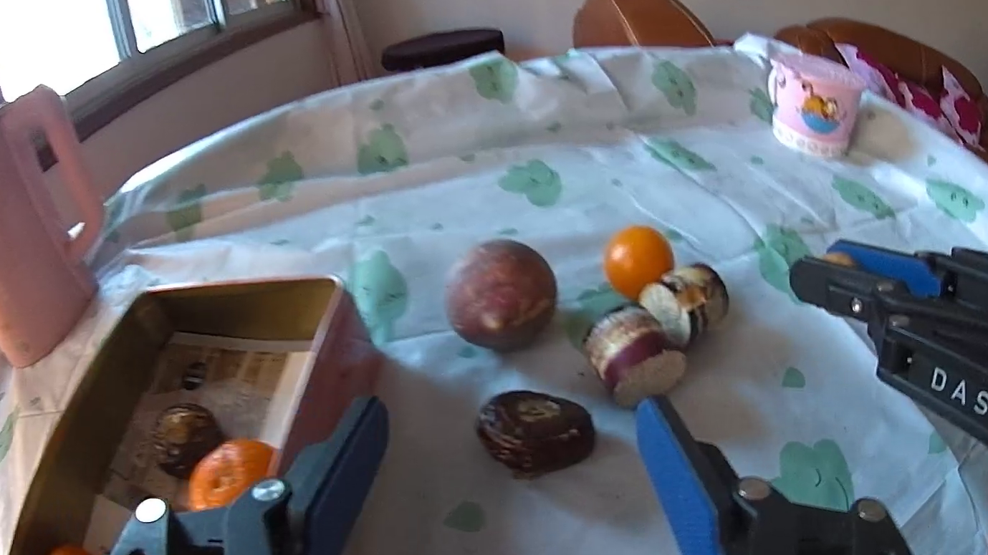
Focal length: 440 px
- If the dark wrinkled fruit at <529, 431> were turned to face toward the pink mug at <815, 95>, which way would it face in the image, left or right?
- Right.
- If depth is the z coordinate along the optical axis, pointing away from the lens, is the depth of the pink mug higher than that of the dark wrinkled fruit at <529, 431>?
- Yes.
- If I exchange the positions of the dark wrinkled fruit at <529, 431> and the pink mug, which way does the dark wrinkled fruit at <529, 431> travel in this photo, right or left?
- Right.
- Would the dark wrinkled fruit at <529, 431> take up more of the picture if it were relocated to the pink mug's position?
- No.
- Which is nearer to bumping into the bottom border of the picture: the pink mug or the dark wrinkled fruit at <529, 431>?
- The dark wrinkled fruit.
